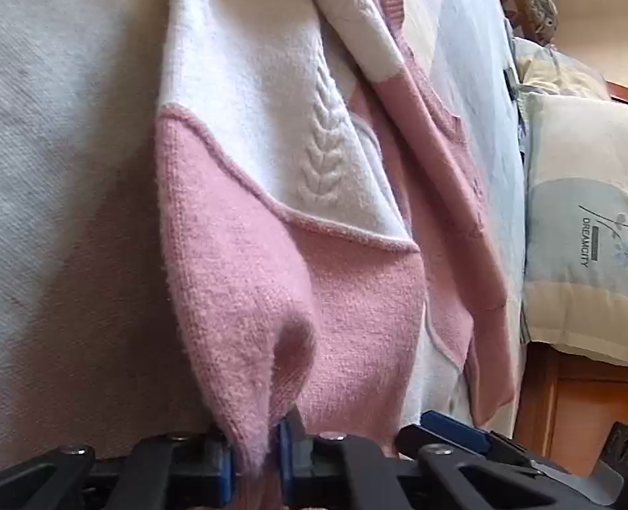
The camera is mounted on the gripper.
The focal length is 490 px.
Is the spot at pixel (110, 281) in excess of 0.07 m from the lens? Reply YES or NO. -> YES
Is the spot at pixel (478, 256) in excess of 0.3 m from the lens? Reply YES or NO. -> YES
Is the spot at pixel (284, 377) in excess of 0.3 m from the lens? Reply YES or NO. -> NO
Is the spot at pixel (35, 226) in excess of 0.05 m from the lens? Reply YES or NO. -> YES
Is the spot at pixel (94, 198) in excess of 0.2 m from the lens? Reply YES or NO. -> NO
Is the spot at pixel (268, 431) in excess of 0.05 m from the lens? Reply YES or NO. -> YES
